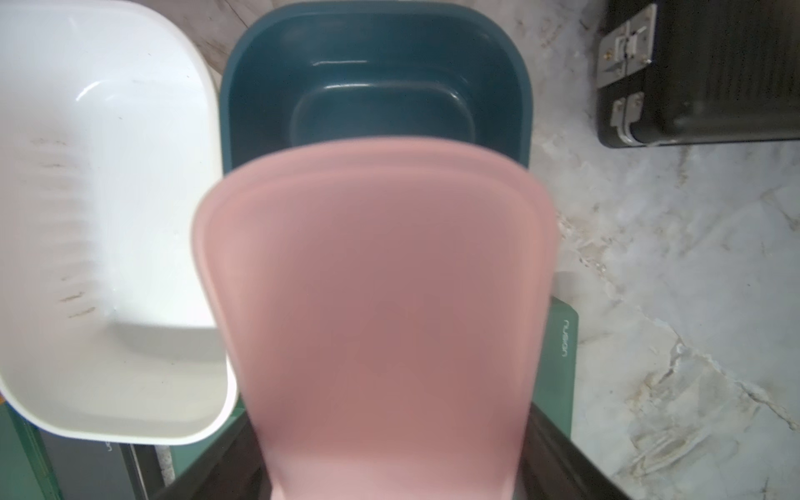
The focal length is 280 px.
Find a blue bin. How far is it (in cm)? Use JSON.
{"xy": [337, 70], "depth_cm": 18.5}
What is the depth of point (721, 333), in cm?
23.1
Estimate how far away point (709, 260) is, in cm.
22.1
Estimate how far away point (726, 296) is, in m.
0.226
